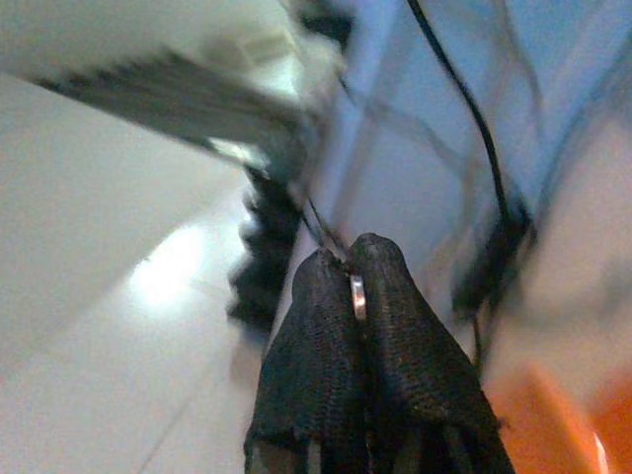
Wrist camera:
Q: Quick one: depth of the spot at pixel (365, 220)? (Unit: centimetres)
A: 48.7 centimetres.
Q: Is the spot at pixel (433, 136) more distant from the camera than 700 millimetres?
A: No.
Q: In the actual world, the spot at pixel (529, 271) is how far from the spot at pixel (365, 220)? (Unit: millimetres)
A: 187 millimetres.
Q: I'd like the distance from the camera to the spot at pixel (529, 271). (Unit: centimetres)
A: 41.0 centimetres.
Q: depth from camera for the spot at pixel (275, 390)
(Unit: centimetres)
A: 6.1 centimetres.
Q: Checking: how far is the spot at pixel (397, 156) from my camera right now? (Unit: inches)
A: 17.0 inches.
